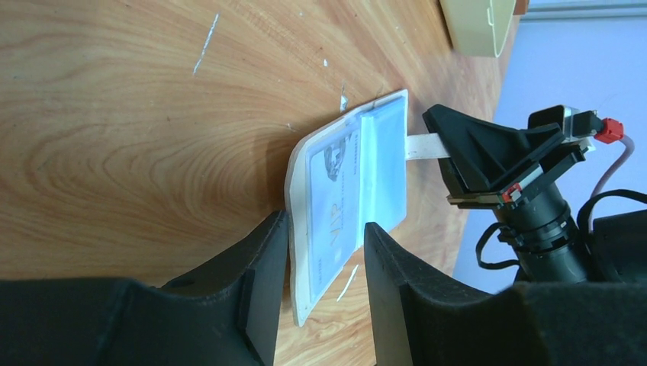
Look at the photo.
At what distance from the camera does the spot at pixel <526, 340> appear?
3.3 cm, roughly.
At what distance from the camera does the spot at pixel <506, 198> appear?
25.4 cm, roughly.
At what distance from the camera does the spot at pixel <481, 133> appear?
27.8 cm, roughly.
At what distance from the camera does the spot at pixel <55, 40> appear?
7.7 cm, roughly.
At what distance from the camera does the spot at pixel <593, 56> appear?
71.1 cm, roughly.
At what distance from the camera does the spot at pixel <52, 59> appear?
7.7 cm, roughly.
